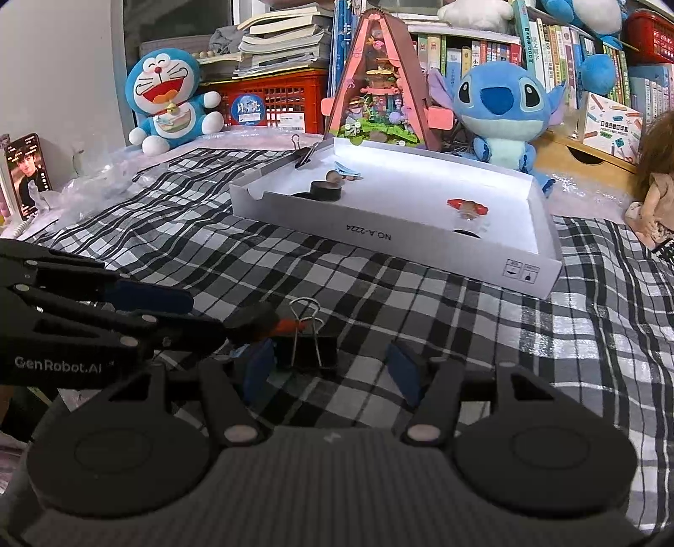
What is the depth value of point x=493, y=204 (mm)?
326 millimeters.
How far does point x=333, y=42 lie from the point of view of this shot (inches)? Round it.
19 inches.
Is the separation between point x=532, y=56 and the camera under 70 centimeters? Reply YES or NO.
YES.
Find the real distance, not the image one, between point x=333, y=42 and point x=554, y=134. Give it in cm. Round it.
43 centimeters.
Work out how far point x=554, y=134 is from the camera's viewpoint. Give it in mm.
394 millimeters.
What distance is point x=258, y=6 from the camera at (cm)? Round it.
69 centimeters.
